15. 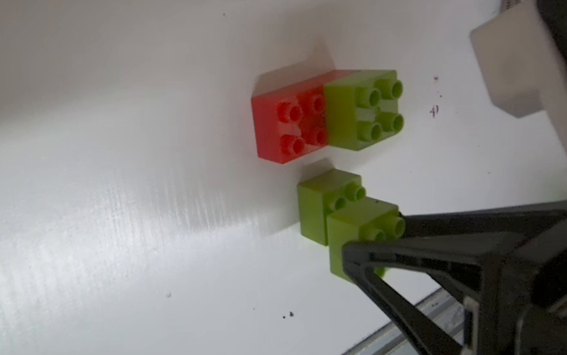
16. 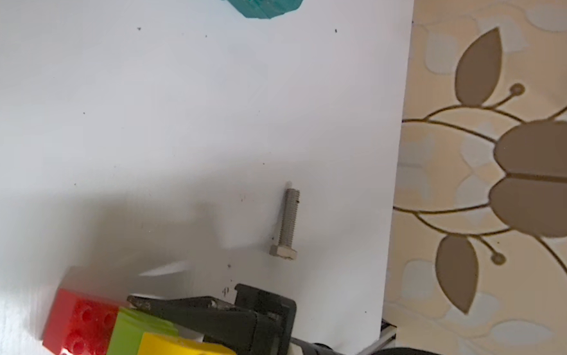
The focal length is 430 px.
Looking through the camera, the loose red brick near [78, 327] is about 224 mm away.
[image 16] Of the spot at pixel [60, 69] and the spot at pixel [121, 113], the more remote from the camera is the spot at pixel [121, 113].
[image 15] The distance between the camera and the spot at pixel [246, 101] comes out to 224 mm.
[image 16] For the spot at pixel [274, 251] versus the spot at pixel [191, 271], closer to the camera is the spot at pixel [191, 271].
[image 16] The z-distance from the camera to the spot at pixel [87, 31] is 228 mm.
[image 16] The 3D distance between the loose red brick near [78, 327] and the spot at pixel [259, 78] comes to 245 mm.
